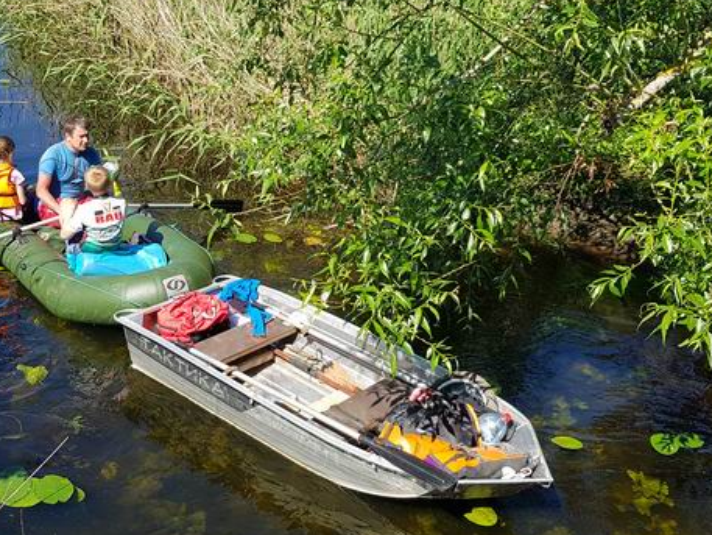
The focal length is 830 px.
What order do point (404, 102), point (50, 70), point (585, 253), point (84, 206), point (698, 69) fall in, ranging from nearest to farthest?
point (698, 69), point (404, 102), point (84, 206), point (585, 253), point (50, 70)

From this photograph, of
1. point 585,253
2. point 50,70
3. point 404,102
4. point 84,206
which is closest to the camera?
point 404,102

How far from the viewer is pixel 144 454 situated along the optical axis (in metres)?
5.70

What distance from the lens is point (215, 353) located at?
6.03 meters

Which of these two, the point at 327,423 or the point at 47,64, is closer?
the point at 327,423

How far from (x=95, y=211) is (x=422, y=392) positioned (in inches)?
125

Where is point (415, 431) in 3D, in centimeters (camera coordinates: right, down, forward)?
(38, 105, 529)

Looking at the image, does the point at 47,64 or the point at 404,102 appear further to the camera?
the point at 47,64

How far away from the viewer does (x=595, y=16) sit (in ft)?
14.5

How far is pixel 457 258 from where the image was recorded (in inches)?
284

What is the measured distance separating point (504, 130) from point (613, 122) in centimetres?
107

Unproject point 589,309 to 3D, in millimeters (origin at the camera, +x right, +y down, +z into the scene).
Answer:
(2166, 392, 7753)

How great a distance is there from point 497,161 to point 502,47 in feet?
4.48

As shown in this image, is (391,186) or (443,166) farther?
(391,186)

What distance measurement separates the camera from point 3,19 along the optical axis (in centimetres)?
1296

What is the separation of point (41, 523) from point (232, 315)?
88.3 inches

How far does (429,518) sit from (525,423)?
873mm

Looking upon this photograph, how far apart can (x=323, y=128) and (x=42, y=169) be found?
3251mm

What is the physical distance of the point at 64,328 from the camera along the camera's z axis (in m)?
7.08

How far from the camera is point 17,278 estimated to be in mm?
7415

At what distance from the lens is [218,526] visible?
5.13 metres

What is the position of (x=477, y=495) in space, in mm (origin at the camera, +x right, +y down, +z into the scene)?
(731, 1375, 5015)

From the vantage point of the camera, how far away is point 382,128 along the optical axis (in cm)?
581
